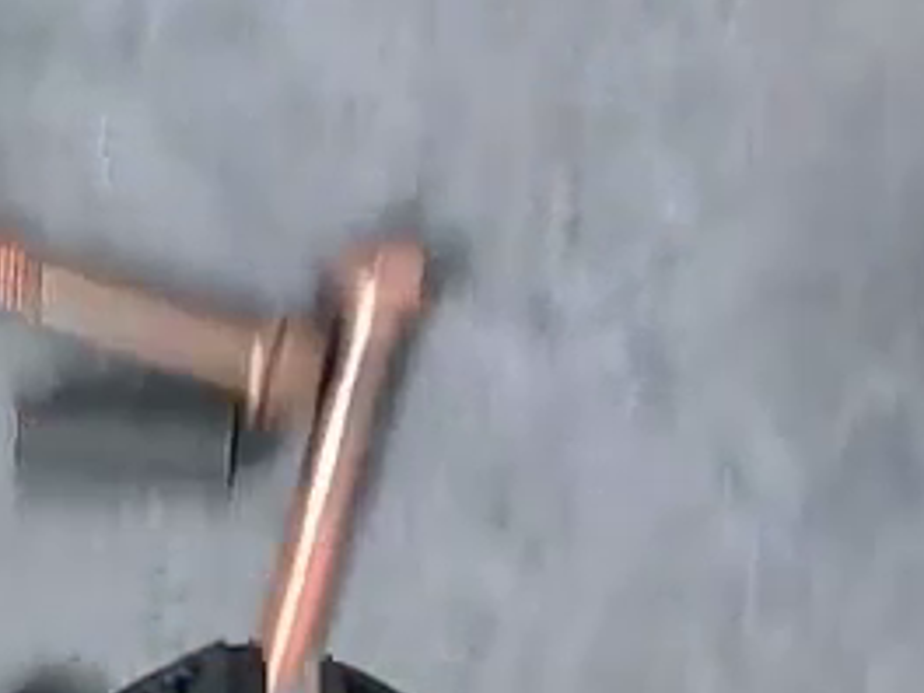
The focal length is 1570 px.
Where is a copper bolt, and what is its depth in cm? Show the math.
Pixel: (379, 281)
Endpoints: (293, 681), (391, 244)
Size in pixels = √((391 − 293)² + (681 − 244)²) = 448 px
Real size ≈ 7.3 cm
Distance = focal length × real size / size in pixels = 1570 × 7.3 / 448 = 25.6 cm
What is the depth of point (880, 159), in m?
0.26
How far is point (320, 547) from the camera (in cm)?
25.5
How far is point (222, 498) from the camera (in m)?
0.26
